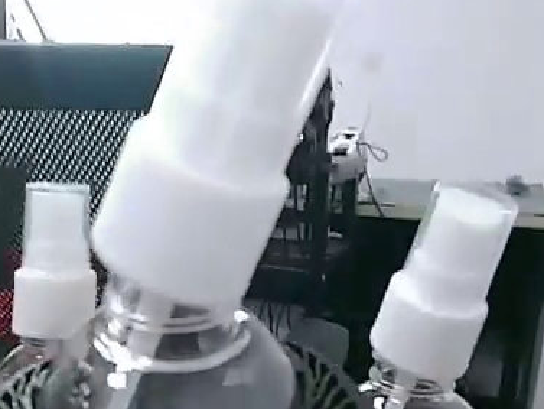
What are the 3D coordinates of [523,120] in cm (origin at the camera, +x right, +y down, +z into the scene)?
(66.7, -22.1, 186.0)

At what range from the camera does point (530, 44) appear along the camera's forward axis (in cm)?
184.1

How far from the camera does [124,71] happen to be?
425mm

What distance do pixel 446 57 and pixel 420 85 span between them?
102 mm

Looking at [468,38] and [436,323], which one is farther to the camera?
[468,38]

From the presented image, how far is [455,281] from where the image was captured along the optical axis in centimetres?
15.2

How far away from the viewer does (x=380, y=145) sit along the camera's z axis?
6.715ft

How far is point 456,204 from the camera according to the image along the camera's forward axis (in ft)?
0.49

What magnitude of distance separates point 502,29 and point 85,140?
165.3 centimetres

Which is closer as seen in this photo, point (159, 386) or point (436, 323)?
point (159, 386)

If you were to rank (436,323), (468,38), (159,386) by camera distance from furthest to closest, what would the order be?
(468,38), (436,323), (159,386)

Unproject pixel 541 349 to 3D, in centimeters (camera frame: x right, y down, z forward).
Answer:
(71.1, 38.5, 181.0)

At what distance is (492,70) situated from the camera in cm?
189.3

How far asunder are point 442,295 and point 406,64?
1913 mm

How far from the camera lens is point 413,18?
195.1 centimetres

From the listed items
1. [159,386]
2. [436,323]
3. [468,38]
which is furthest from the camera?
[468,38]

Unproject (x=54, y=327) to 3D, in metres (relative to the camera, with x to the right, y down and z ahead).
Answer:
(-0.060, 0.034, 0.174)

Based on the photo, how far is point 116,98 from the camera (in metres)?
0.43

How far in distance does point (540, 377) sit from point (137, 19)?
166.9 cm

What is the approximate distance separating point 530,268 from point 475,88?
1.691 feet

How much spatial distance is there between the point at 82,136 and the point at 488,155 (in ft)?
5.36

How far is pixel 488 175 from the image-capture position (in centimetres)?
190.9
